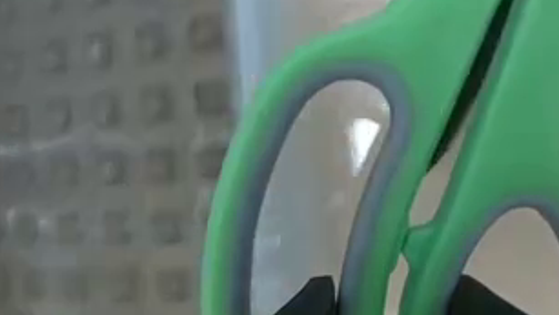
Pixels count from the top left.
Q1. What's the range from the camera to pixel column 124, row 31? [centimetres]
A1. Approximately 17.1 cm.

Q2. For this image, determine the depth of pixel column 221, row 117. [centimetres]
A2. Roughly 15.9 cm.

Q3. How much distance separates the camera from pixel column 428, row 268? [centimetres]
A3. Pixel column 428, row 268 sits about 9.3 cm away.

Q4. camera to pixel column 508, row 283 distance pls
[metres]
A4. Maybe 0.127 m.

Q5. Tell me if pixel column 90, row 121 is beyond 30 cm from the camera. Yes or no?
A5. No.

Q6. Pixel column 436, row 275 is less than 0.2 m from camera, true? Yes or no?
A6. Yes.

